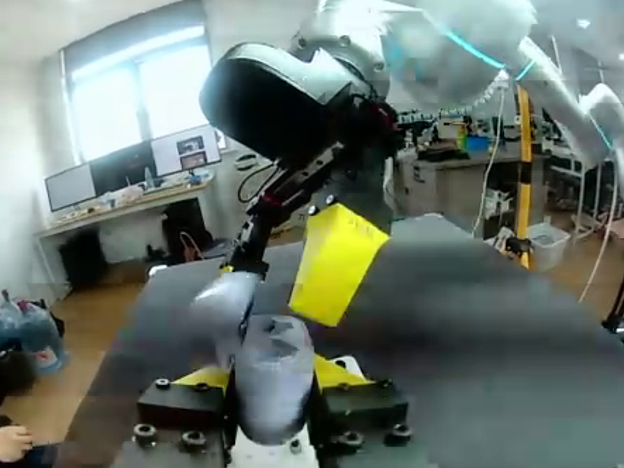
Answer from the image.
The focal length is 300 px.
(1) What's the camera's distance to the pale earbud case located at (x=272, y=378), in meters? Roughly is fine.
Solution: 0.08 m
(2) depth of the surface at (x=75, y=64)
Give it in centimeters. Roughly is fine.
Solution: 197 cm
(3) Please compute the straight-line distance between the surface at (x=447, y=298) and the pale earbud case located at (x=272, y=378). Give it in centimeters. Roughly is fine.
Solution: 36 cm
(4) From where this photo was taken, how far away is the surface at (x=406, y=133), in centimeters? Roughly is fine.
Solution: 172 cm
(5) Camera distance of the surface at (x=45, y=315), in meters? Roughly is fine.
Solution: 1.17 m
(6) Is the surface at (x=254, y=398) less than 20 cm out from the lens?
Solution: Yep
